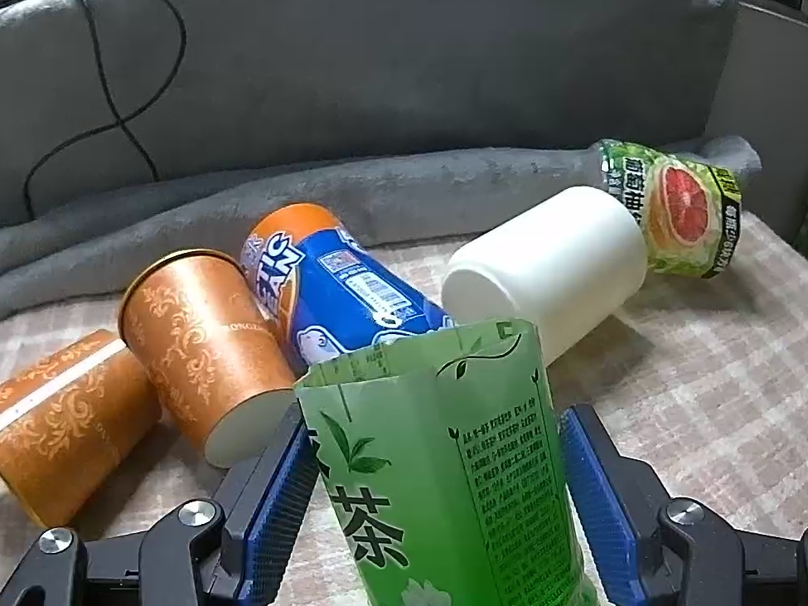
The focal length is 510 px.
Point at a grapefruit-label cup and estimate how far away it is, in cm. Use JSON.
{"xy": [684, 204], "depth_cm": 27.7}
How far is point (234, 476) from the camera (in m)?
0.088
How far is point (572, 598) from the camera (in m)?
0.101
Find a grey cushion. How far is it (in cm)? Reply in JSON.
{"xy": [348, 46], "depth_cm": 29.6}
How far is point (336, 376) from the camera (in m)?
0.111
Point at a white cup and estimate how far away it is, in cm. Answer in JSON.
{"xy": [564, 264], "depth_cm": 22.9}
